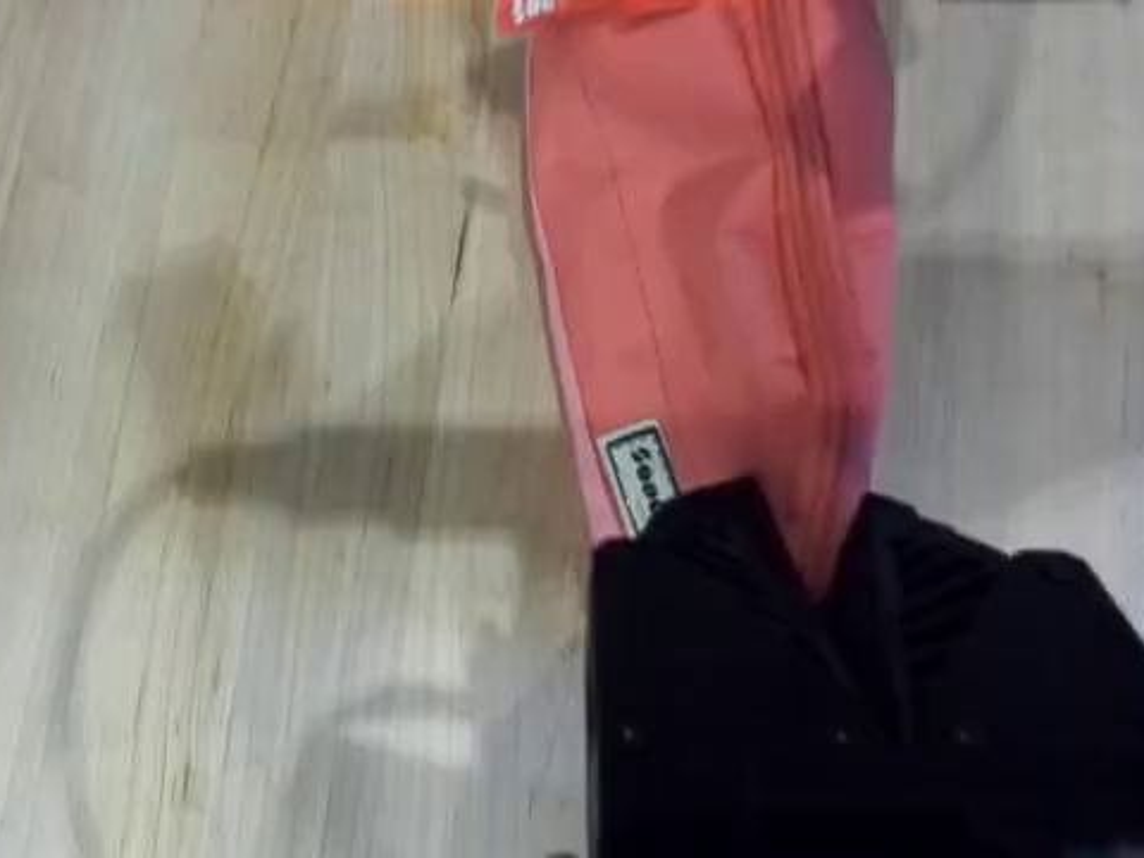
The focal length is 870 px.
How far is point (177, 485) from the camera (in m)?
0.26
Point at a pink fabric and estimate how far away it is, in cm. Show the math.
Pixel: (711, 263)
Opposite edges: (546, 291), (892, 291)
Span in the image = 892 - 546 = 346 px
Real span ~ 8.0 cm
Depth = focal length * real span / span in the image = 870 * 8.0 / 346 = 20.1 cm
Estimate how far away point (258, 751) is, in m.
0.25
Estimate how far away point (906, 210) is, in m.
0.29
